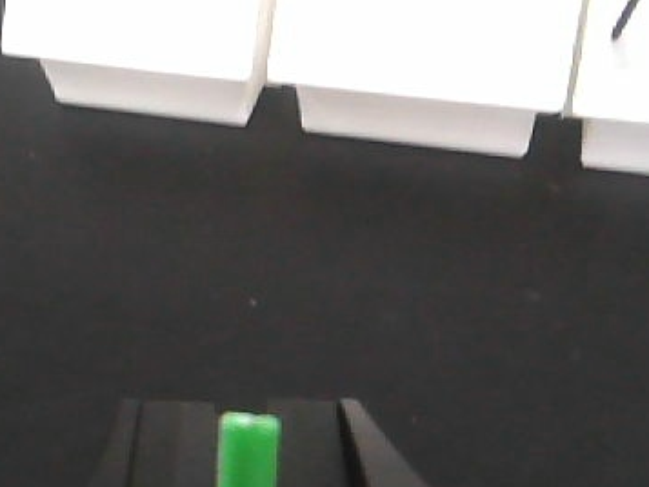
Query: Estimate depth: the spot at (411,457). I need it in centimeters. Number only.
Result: 38.9
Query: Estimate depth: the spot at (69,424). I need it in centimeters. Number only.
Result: 40.0
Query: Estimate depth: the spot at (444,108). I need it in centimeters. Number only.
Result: 49.8
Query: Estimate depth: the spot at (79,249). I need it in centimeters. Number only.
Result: 47.6
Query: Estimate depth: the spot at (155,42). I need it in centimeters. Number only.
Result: 49.9
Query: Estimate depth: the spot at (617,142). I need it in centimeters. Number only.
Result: 49.2
